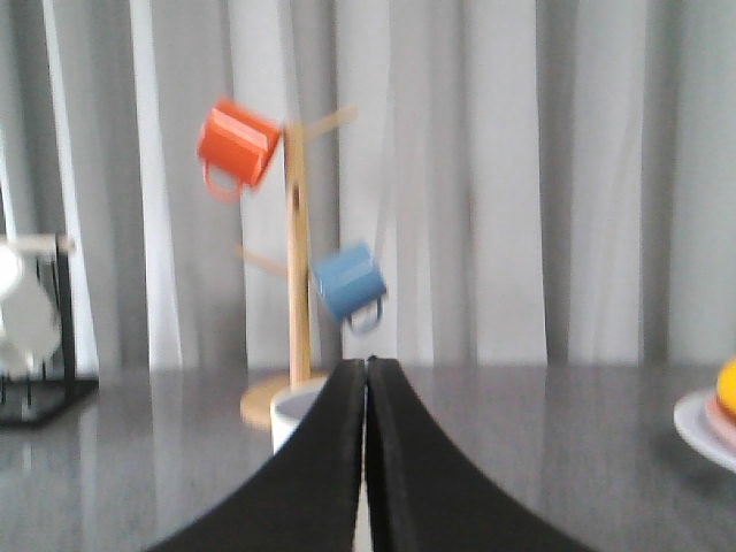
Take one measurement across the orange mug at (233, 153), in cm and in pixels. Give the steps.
Physical size ≈ 7.5 cm
Opposite edges: (200, 137), (264, 169)
Apparent size = √((264 − 200)² + (169 − 137)²) = 72 px
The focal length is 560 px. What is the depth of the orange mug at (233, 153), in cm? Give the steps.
Distance = focal length × physical size / apparent size = 560 × 7.5 / 72 = 58.3 cm
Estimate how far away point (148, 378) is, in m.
0.71
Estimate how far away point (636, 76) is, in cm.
69.7
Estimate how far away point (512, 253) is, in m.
0.74
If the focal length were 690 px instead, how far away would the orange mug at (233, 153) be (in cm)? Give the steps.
Distance = focal length × physical size / apparent size = 690 × 7.5 / 72 = 71.9 cm
